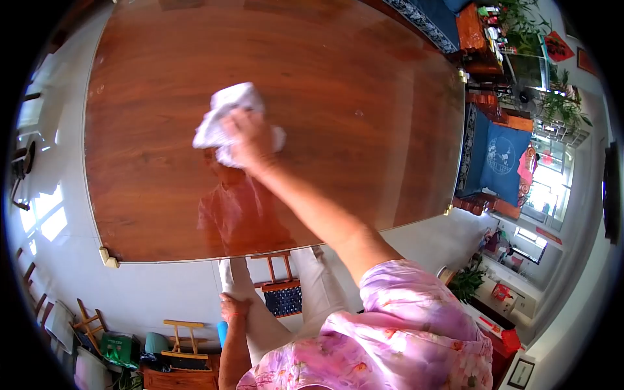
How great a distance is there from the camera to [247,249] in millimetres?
733

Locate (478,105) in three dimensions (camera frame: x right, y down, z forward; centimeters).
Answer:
(130.7, -70.4, 108.3)

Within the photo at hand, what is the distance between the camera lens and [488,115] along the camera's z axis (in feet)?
4.04

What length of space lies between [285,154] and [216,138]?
0.553 feet

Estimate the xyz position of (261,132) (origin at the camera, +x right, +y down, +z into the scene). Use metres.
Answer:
(-0.102, -0.115, 0.360)

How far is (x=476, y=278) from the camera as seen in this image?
2.10 metres

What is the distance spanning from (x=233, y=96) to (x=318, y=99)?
211 mm

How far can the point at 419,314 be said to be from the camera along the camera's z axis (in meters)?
0.15

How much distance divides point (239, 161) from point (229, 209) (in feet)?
1.54

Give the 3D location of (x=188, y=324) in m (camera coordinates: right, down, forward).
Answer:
(-0.941, 0.977, 1.008)

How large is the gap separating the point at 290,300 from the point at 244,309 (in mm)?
505

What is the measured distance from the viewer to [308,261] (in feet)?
2.38

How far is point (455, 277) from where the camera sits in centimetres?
233.5

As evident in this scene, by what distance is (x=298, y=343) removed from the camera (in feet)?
0.83

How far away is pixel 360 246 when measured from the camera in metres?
0.30

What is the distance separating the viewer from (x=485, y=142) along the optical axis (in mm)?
1319

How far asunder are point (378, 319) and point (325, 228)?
18.1cm
